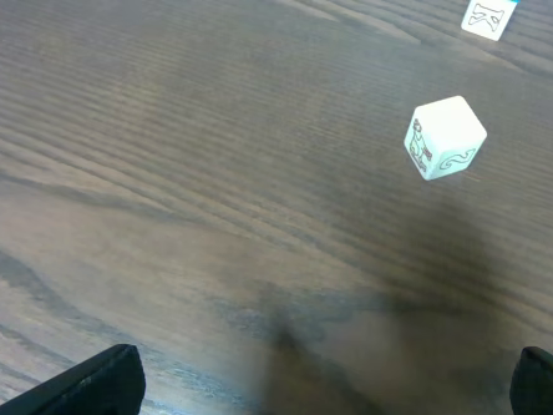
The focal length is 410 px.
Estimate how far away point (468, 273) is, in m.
0.21
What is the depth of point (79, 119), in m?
0.24
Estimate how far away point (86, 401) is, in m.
0.07
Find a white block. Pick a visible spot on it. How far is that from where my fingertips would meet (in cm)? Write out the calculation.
Where the fingertips would meet: pixel (320, 368), depth ≈ 9.5 cm
White block: pixel (447, 135), depth ≈ 20.8 cm
Forward = object depth - fingertip depth = 20.8 - 9.5 = 11.3 cm
Right of the fingertips ≈ 6.4 cm
Down from the fingertips ≈ -8.0 cm
Distance = sqrt(forward^2 + right^2 + down^2) = sqrt(11.3^2 + 6.4^2 + (-8.0)^2) = 15.3 cm
